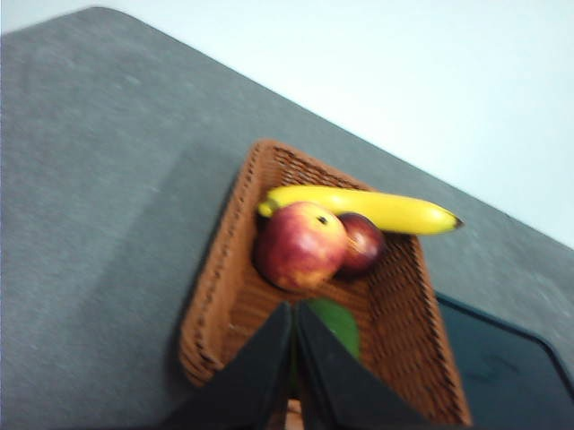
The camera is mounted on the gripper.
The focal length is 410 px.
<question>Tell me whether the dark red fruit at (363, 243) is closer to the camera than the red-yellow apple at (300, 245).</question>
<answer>No.</answer>
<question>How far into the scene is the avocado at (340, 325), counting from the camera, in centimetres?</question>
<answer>Depth: 26.6 centimetres.</answer>
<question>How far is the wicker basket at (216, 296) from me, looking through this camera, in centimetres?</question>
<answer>It's about 24.6 centimetres away.</answer>
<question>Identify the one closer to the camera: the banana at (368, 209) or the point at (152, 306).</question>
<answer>the point at (152, 306)</answer>
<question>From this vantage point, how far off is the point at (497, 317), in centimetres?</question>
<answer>Estimated at 50.6 centimetres.</answer>
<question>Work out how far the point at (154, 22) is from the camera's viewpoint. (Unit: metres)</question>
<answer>It's about 0.650 metres away.</answer>
